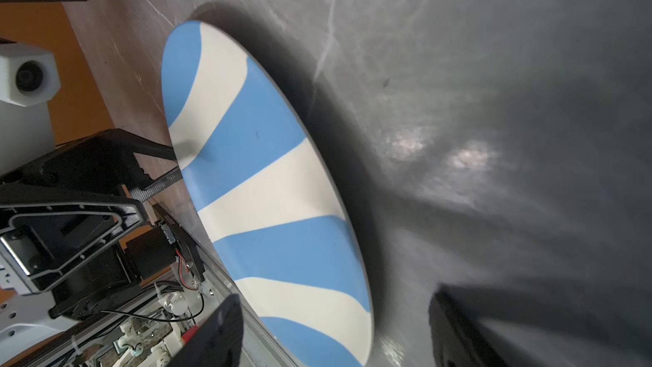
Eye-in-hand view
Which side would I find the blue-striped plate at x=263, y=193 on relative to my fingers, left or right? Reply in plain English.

Left, I think.

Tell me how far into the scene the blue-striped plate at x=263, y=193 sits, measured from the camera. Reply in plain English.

It's roughly 147 mm from the lens.

